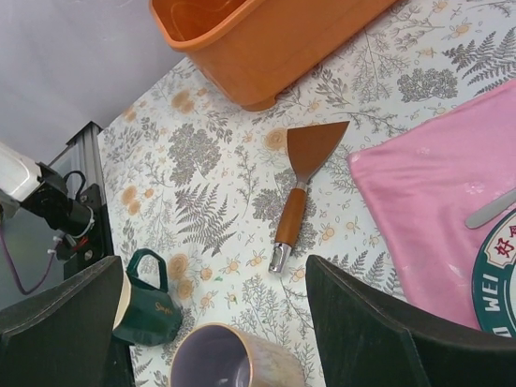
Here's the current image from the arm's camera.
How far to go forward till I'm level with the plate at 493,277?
Around 7.9 centimeters.
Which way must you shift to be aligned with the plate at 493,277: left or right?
Right.
